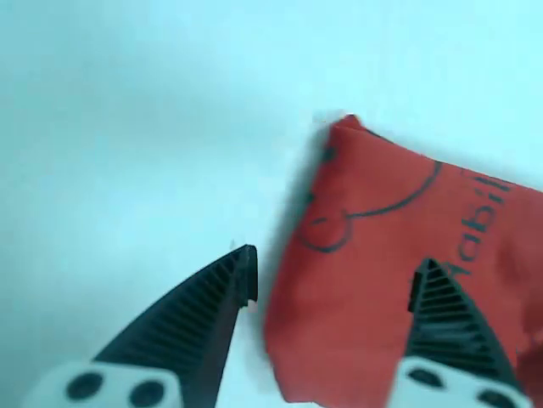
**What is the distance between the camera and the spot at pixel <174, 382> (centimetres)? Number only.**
7.4

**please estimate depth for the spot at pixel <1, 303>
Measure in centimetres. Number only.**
19.7

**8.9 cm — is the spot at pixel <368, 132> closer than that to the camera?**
no

